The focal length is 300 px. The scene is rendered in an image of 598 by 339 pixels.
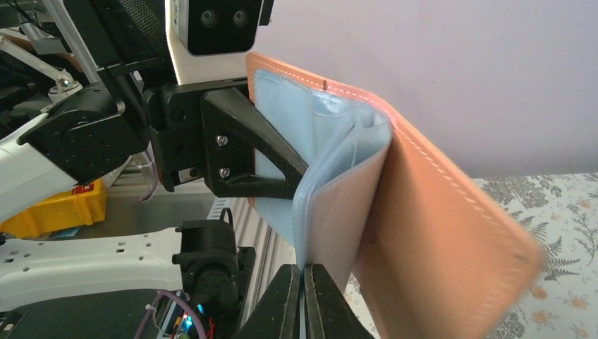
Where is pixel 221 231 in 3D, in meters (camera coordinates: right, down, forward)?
(-0.102, 0.076, 0.391)

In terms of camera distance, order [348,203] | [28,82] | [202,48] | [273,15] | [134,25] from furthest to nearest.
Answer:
[28,82] > [273,15] > [134,25] > [202,48] > [348,203]

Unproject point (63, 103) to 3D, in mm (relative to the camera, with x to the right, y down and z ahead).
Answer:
(-204, -59, 258)

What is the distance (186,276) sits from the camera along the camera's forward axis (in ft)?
1.158

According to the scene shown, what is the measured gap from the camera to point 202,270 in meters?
0.354

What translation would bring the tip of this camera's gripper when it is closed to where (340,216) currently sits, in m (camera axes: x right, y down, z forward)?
(0.011, -0.019, 0.006)

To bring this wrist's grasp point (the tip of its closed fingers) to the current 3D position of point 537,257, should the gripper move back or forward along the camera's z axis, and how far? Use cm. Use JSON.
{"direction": "back", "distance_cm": 2.3}

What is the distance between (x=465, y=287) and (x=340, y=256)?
42 mm

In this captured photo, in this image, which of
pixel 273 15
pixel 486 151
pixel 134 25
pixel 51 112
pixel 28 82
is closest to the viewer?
pixel 134 25

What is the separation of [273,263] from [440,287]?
0.432m

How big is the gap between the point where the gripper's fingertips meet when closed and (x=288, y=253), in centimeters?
43.7

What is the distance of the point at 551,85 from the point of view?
51.5 cm

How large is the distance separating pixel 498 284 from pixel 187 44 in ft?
0.544

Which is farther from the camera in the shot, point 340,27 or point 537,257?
point 340,27

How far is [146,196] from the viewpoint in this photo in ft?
2.236

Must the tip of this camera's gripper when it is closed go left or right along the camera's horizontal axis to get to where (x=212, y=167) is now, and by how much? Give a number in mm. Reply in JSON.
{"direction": "left", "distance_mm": 54}

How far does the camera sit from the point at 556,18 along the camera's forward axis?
0.453m

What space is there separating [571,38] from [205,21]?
1.913 ft

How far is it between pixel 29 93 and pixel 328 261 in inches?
127.95

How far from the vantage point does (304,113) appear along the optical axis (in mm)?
137

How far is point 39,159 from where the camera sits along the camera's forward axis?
24.0 centimetres

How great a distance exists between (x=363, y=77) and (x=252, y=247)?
358 mm

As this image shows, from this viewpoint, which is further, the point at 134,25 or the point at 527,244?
the point at 134,25

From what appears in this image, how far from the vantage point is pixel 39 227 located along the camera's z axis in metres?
0.586

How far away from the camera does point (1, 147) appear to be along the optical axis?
236mm

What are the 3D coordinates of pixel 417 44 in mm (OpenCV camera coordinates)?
(192, -209, 492)

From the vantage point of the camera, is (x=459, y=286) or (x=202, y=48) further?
(x=202, y=48)
